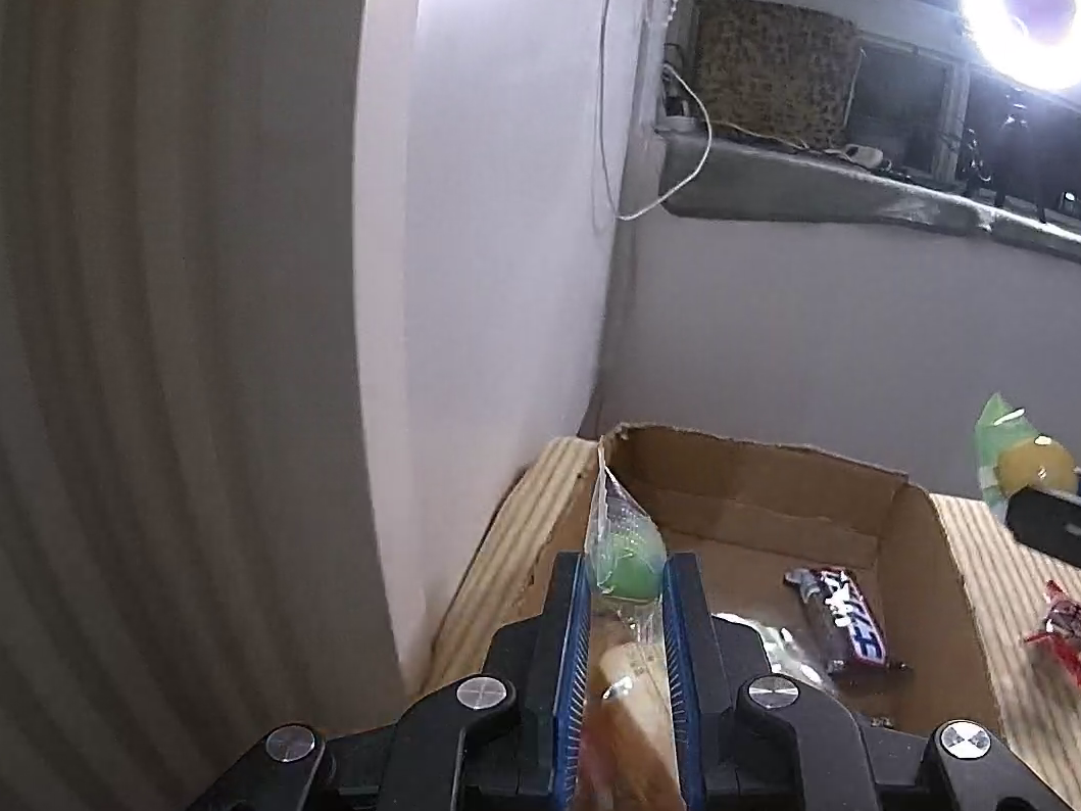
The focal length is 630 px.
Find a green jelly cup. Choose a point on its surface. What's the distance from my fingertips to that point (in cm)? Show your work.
Where the fingertips would meet: pixel (624, 574), depth ≈ 13.1 cm
Green jelly cup: pixel (626, 569), depth ≈ 12.4 cm
Forward = object depth − fingertip depth = 12.4 − 13.1 = -0.7 cm
Right of the fingertips ≈ 0.0 cm
Down from the fingertips ≈ -0.3 cm
Distance = √(forward² + right² + down²) = √((-0.7)² + 0.0² + (-0.3)²) = 0.8 cm
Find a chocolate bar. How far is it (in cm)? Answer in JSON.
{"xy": [843, 617], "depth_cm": 25.2}
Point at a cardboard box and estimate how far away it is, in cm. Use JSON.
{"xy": [930, 549], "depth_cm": 25.8}
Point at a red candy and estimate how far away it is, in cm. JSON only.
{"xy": [1070, 630], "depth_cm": 24.4}
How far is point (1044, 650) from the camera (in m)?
0.265
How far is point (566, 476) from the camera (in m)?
0.381
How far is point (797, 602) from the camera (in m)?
0.290
